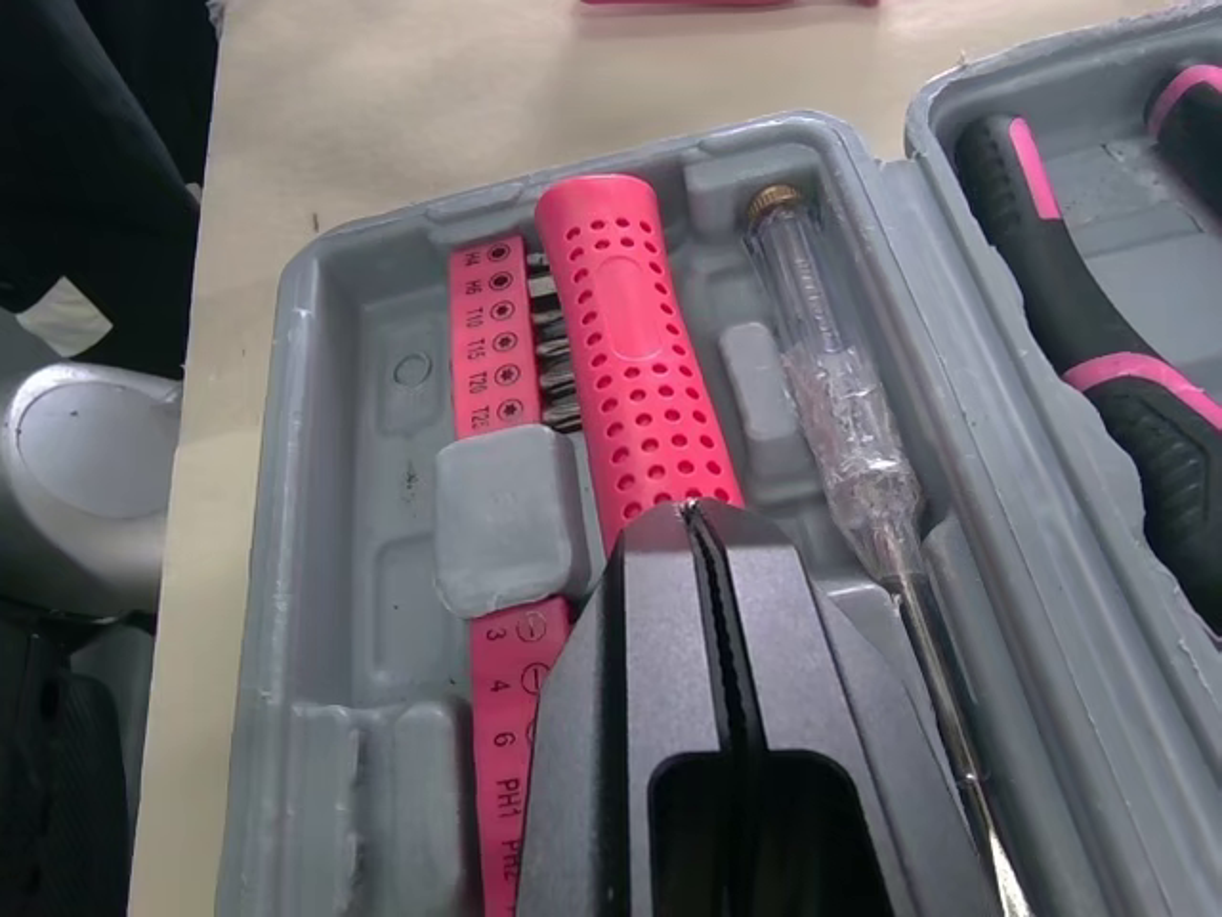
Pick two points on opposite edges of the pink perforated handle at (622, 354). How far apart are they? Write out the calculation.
Physical size: about 2.0 cm
Endpoints: (574, 367), (687, 339)
Size in pixels = sqrt((687 - 574)^2 + (367 - 339)^2) = 116 px
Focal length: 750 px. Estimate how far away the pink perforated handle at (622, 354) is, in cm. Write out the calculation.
Depth = focal length * physical size / size in pixels = 750 * 2.0 / 116 = 12.9 cm
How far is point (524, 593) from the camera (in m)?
0.117
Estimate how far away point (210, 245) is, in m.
0.199
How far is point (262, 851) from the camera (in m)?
0.105
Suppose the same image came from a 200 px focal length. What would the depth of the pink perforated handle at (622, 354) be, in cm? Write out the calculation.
Depth = focal length * physical size / size in pixels = 200 * 2.0 / 116 = 3.4 cm
